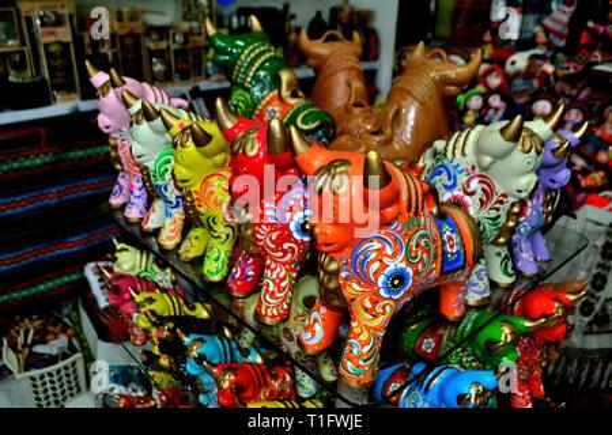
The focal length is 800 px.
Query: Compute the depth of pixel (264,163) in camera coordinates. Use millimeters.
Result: 676
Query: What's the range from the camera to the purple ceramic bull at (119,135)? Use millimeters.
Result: 836
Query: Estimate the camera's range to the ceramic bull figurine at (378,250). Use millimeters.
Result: 605
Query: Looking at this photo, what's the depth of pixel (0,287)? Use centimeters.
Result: 106.1
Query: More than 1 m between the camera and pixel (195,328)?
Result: no
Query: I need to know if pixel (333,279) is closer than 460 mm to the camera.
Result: no
